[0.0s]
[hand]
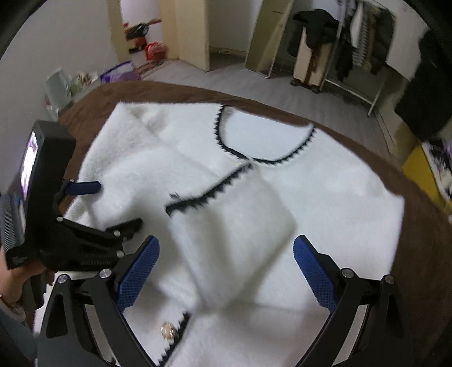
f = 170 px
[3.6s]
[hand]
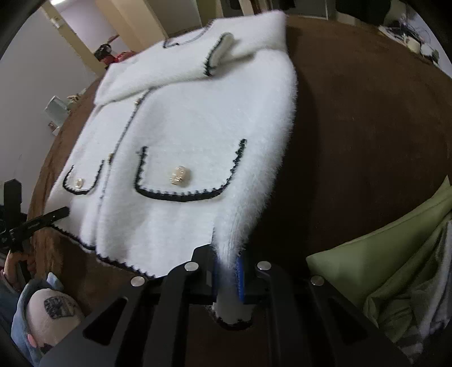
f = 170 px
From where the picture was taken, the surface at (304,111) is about seventeen centimetres away.
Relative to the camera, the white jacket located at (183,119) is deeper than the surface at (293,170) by five centimetres.
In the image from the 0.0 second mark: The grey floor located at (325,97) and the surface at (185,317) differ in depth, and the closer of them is the surface at (185,317).
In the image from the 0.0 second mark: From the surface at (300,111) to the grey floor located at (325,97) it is fifty centimetres.
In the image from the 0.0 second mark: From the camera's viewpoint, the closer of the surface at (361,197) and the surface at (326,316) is the surface at (326,316).
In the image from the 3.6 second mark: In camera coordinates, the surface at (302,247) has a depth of twelve centimetres.
